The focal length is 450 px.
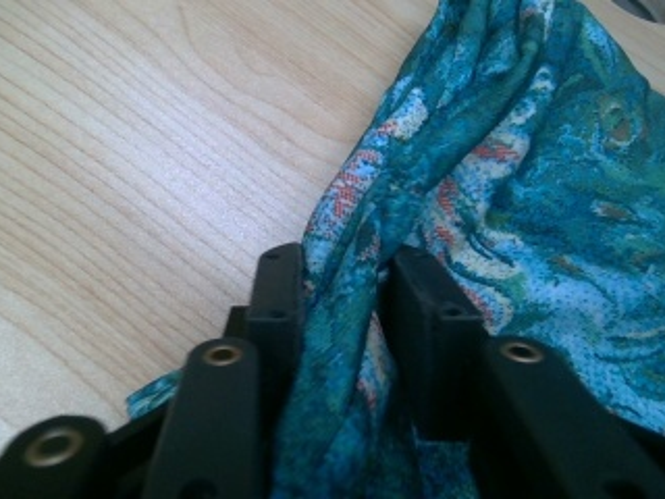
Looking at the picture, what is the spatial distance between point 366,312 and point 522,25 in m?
0.099

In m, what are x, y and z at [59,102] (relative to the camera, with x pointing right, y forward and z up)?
(-0.077, 0.121, 0.041)

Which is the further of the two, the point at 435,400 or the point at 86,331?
the point at 86,331

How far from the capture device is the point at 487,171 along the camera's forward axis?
109 mm

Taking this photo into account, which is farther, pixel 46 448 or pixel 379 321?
pixel 379 321

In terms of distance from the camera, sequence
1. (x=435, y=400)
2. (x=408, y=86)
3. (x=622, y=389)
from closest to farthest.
(x=435, y=400)
(x=622, y=389)
(x=408, y=86)

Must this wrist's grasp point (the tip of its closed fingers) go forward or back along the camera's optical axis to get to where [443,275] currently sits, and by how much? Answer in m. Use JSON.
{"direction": "back", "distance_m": 0.028}

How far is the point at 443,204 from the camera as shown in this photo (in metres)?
0.107

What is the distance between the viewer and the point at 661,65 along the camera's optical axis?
186mm

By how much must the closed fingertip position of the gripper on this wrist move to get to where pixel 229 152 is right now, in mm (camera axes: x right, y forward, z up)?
(-30, 14, 34)

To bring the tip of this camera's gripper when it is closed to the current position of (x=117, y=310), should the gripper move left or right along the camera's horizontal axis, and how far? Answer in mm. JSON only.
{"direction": "left", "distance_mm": 52}

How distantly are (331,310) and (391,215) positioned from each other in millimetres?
26

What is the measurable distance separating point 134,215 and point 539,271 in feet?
0.320

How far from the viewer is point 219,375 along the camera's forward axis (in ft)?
0.201

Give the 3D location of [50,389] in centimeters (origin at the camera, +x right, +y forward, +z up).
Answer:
(-6.1, 9.4, -3.1)

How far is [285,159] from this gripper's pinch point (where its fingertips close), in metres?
0.040

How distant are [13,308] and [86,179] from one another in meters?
0.037

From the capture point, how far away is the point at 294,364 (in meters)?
0.072

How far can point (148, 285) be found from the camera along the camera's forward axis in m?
0.107

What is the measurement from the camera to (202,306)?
0.108 m

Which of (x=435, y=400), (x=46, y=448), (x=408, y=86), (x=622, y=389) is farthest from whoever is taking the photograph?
(x=408, y=86)

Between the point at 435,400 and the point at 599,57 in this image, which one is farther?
the point at 599,57

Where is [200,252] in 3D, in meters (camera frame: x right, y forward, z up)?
(-0.034, 0.113, -0.001)

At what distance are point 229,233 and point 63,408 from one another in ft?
0.180

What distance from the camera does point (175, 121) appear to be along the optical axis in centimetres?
12.7

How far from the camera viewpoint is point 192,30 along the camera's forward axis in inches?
5.59

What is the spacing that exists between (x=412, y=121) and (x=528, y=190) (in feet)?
0.108
